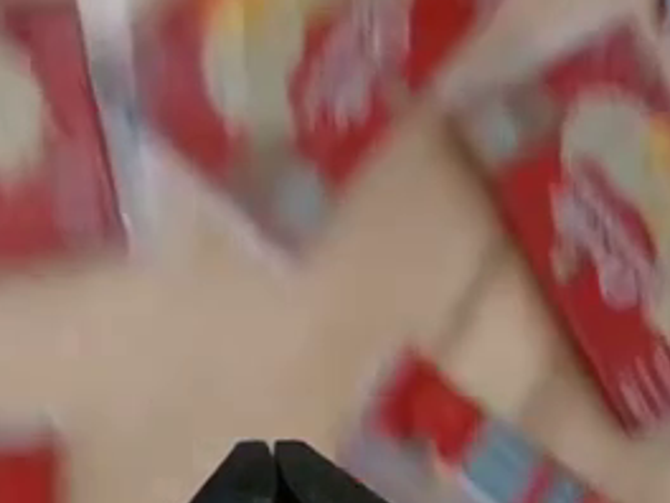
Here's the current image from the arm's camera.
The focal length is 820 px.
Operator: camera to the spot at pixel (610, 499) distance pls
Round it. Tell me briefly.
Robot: The spot at pixel (610, 499) has a depth from the camera of 37 cm.
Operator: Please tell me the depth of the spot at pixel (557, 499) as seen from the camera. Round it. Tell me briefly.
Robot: The depth of the spot at pixel (557, 499) is 35 cm.
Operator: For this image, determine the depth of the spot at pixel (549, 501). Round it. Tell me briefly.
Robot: Along the camera's viewing axis, the spot at pixel (549, 501) is 35 cm out.
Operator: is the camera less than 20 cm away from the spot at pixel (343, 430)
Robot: no
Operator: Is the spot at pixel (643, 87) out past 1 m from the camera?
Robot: no
